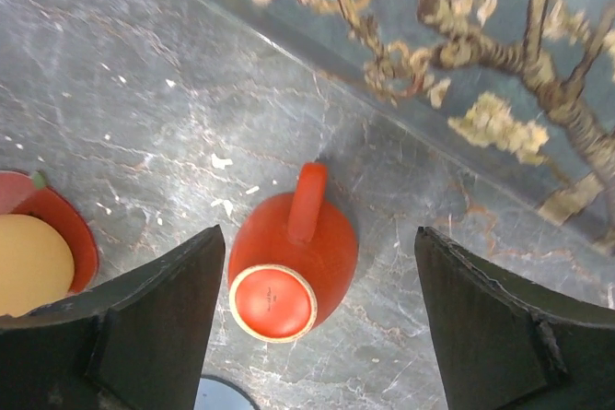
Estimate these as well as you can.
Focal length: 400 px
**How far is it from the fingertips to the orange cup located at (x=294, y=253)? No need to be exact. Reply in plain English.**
Distance from the fingertips to the orange cup located at (x=294, y=253): 21 mm.

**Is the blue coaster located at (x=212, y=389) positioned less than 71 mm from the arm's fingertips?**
No

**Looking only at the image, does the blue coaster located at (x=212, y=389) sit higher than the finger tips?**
No.

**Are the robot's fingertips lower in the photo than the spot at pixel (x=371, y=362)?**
No.

